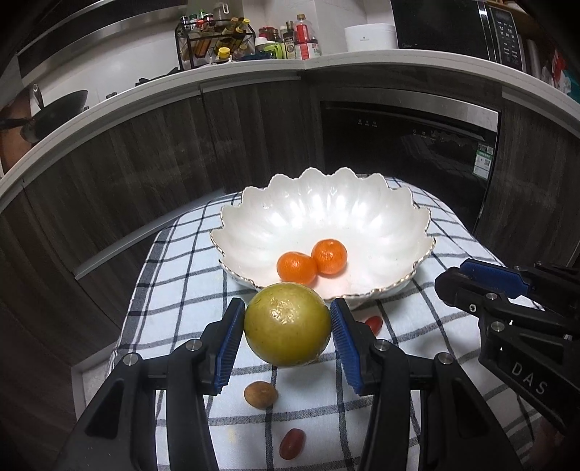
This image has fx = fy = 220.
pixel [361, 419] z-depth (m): 0.140
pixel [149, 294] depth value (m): 0.282
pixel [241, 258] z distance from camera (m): 0.284
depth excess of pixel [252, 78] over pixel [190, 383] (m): 0.482
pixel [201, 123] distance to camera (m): 0.531
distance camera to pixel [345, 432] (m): 0.134
